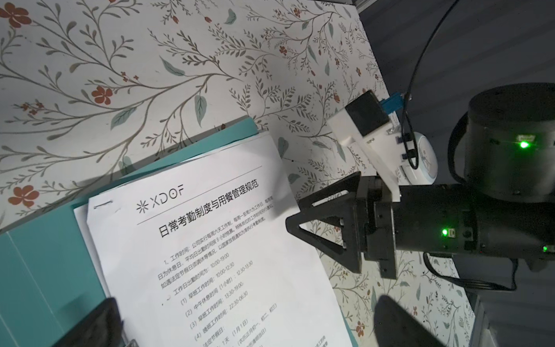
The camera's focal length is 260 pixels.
Give me the depth of the spot at (486,60). Measure in centimetres.
Answer:
~56.0 cm
How far are the spot at (191,35) and the spot at (156,337) from each other? Measure in centimetres.
Answer:
~27.0 cm
Looking at this photo, what's the depth of the spot at (320,249)? Measure in centimetres.
Answer:
~27.2 cm
